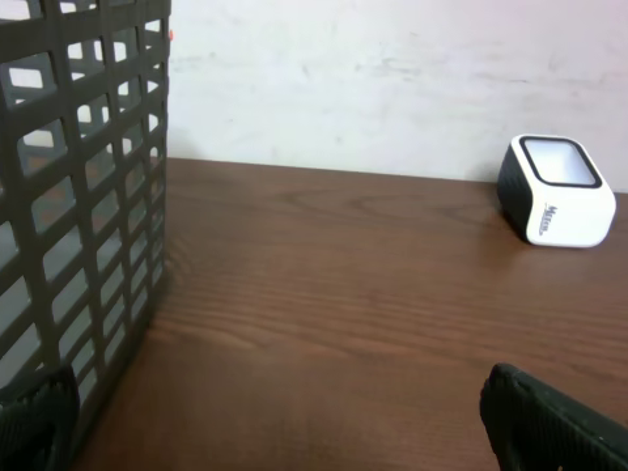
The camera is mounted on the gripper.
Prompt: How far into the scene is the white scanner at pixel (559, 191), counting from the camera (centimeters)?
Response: about 45.3 cm

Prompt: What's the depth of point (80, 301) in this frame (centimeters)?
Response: about 19.4 cm

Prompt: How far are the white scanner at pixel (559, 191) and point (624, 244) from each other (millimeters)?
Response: about 127 mm

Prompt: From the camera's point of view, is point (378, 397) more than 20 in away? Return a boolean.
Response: false

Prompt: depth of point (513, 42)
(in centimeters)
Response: about 51.7 cm

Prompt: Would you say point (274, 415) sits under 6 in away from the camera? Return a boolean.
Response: false

